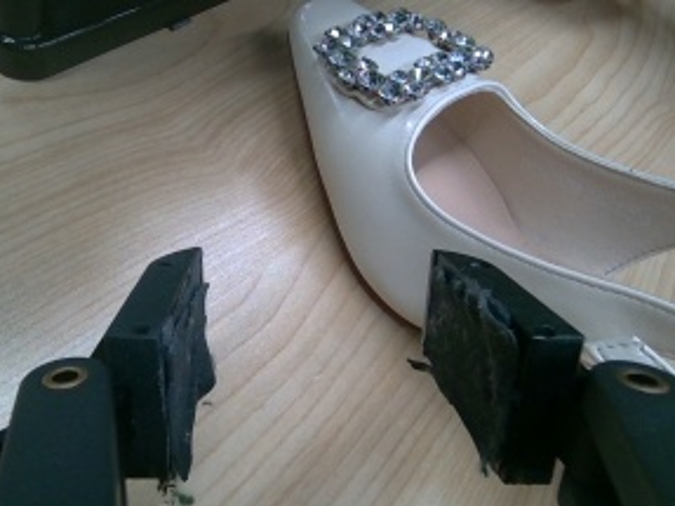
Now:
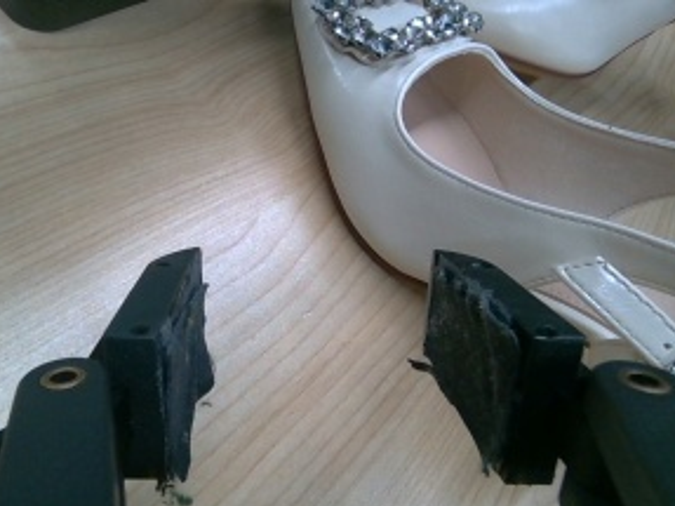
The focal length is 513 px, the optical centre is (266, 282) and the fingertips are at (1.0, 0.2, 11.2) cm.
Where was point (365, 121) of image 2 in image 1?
[373, 170]
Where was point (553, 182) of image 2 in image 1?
[570, 223]
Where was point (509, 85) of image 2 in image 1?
[524, 124]
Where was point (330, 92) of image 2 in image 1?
[335, 139]
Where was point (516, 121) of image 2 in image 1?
[530, 158]
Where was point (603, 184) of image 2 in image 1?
[622, 227]
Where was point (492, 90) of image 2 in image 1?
[505, 127]
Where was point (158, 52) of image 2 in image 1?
[151, 96]
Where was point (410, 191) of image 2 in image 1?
[420, 242]
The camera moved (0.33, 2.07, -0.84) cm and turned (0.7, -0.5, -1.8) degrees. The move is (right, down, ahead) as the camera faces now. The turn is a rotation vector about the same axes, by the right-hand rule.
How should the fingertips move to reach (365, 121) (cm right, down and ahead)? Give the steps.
In image 1: (373, 170)
Lens distortion: small
Without the rotation = (373, 170) rotated by (-0.7, 0.5, 1.8) degrees = (381, 180)
Shift in y = 180 - 121 = 59 px
Pixels from centre = 180 - 282 = -102 px
Depth = (focal length × move down - pixels from centre × move ahead) / shift = (513 × 2.07 - (-102) × (-0.84)) / 59 = (1061.91 - 85.68) / 59 = 976.23 / 59 = 16.5 cm
Right of the camera = (x - centre x) × depth / focal length = (365 - 266) × 16.5 / 513 = 3.2 cm
Down from the camera = (y - centre y) × depth / focal length = (121 - 282) × 16.5 / 513 = -5.2 cm
From the fingertips = (right, down, depth) - fingertips = (3.2, -5.2, 16.5) - (1.0, 0.2, 11.2) = (2.2, -5.4, 5.3) cm
Between the fingers? no
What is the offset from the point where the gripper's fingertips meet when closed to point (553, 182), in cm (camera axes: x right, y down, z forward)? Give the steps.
In image 1: (570, 223)
Lens distortion: small
Without the rotation = (570, 223) rotated by (-0.7, 0.5, 1.8) degrees = (577, 239)
Shift in y = 239 - 182 = 57 px
Pixels from centre = 239 - 282 = -43 px
Depth = (focal length × move down - pixels from centre × move ahead) / shift = (513 × 2.07 - (-43) × (-0.84)) / 57 = (1061.91 - 36.12) / 57 = 1025.79 / 57 = 18.0 cm
Right of the camera = (x - centre x) × depth / focal length = (553 - 266) × 18.0 / 513 = 10.1 cm
Down from the camera = (y - centre y) × depth / focal length = (182 - 282) × 18.0 / 513 = -3.5 cm
From the fingertips = (right, down, depth) - fingertips = (10.1, -3.5, 18.0) - (1.0, 0.2, 11.2) = (9.1, -3.7, 6.8) cm
Between the fingers? no
